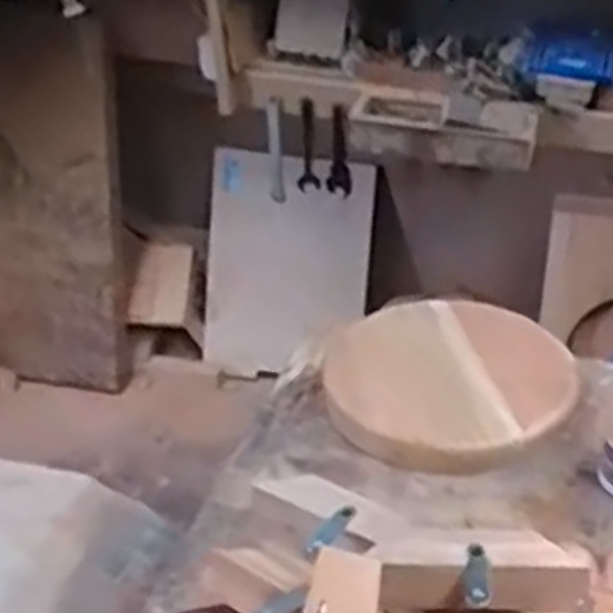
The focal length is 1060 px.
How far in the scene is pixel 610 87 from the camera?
1776 mm

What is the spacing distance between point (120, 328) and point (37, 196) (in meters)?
0.311

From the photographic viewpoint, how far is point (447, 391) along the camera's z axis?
973 millimetres

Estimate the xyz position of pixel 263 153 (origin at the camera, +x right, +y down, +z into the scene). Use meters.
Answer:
(-0.078, -0.294, 2.121)

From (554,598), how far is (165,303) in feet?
5.850

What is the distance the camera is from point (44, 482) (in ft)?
3.065

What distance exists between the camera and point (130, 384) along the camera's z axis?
7.817 feet

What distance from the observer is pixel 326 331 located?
1117 mm

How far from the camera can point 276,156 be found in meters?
2.096

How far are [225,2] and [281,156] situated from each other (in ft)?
1.026

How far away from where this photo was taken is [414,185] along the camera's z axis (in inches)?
83.98

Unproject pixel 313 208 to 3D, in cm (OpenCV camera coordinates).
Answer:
(1.7, -19.4, 215.8)

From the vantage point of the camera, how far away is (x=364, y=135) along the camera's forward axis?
189.2 centimetres

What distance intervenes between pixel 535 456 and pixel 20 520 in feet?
1.425

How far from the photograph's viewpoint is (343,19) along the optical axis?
1.936m

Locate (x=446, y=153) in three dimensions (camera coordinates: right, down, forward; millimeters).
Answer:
(246, -266, 1868)

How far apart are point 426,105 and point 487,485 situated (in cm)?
108.3
